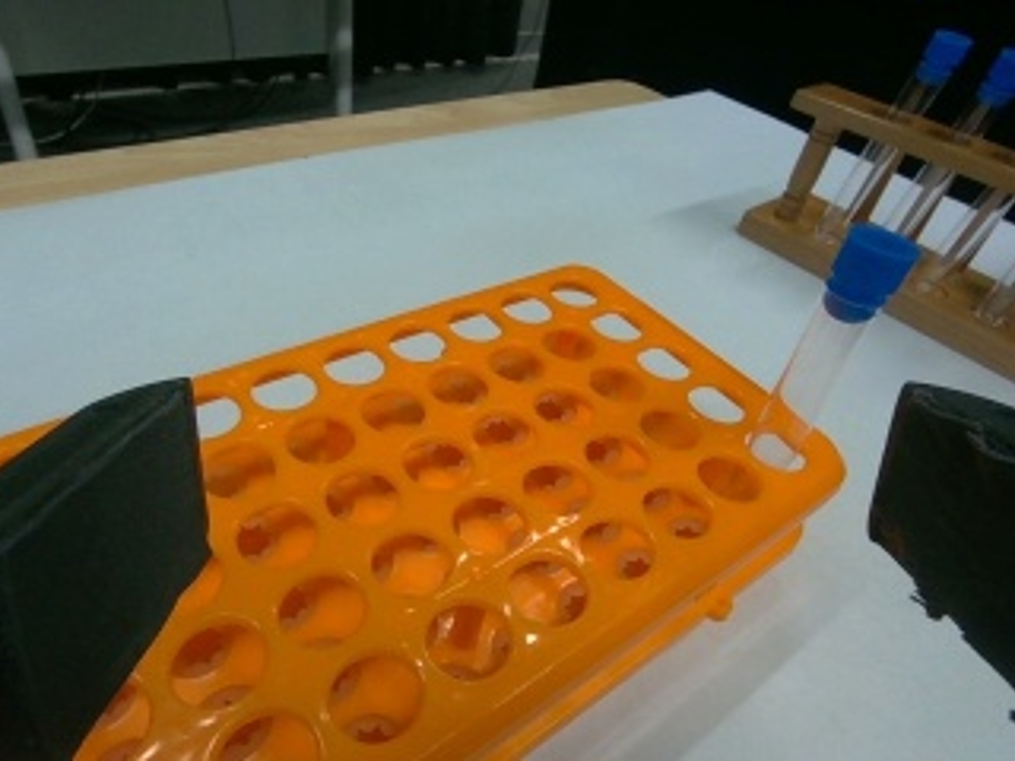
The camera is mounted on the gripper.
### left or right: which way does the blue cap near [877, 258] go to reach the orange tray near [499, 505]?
left

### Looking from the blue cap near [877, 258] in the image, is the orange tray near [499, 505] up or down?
down

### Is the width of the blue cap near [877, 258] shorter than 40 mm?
Yes

